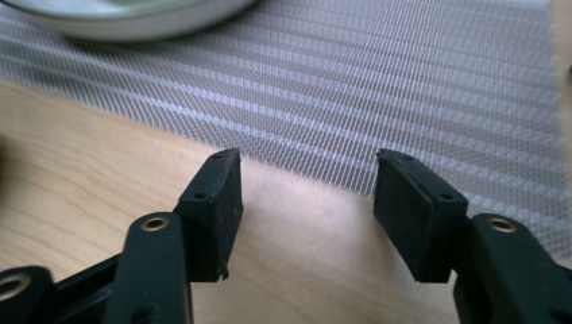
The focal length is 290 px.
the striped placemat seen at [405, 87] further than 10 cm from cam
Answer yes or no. yes
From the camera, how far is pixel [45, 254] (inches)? Estimated at 4.2 in.
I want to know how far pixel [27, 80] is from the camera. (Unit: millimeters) The depth is 152 mm.
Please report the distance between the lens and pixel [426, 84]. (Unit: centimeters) 13.8 cm, roughly.
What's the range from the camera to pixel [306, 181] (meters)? I'd say 0.116 m.
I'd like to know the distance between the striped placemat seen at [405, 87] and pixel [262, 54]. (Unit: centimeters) Around 7.3 cm.
